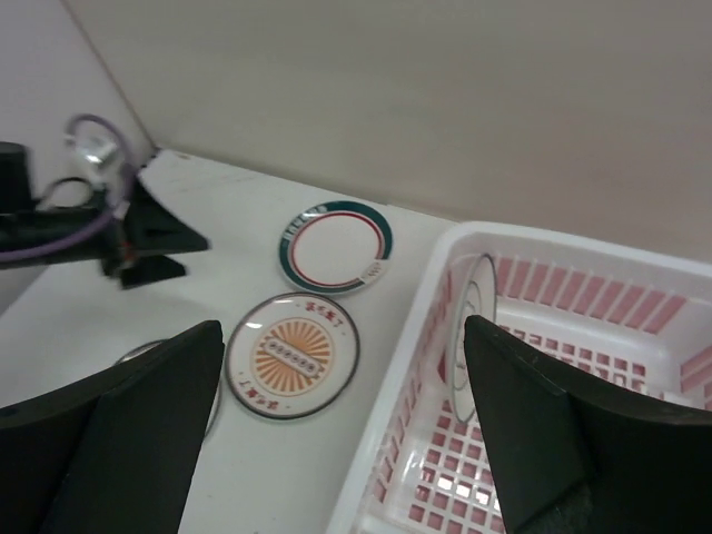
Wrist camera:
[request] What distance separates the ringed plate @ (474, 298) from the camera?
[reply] 48.7 cm
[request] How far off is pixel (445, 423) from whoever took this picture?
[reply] 49.7 cm
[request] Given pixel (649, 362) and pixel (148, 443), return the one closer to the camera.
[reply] pixel (148, 443)
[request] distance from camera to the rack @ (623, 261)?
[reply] 45.4 cm
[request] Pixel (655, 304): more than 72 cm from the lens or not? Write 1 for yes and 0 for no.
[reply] 0
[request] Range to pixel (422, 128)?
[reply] 58.0 cm
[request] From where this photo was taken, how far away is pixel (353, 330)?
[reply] 57.7 cm
